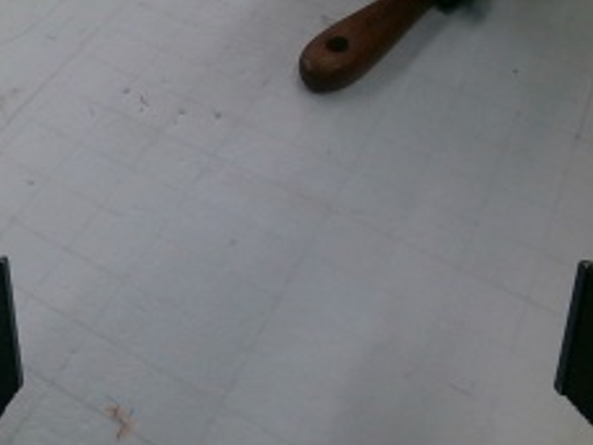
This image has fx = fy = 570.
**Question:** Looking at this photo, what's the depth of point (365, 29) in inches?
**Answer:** About 9.3 inches.

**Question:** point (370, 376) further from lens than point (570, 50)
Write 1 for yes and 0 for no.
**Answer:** 0

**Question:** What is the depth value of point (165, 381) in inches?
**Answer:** About 6.5 inches.

